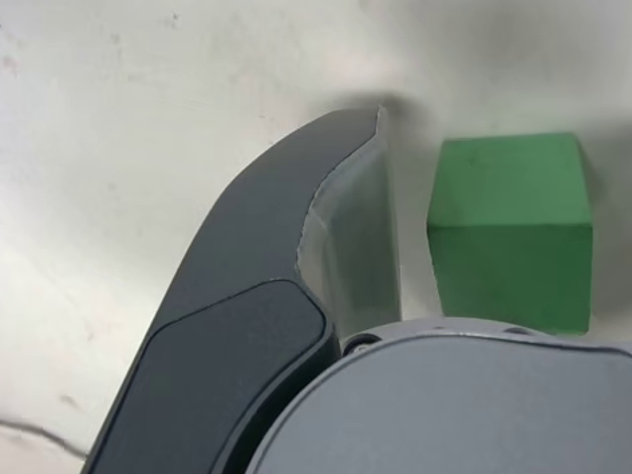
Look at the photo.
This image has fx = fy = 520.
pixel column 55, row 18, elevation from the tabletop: 0.0 centimeters.
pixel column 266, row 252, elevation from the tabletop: 8.4 centimeters.
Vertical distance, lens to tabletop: 13.8 centimeters.
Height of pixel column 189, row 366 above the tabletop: 10.4 centimeters.
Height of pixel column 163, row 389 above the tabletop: 10.8 centimeters.
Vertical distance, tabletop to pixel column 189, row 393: 10.8 centimeters.
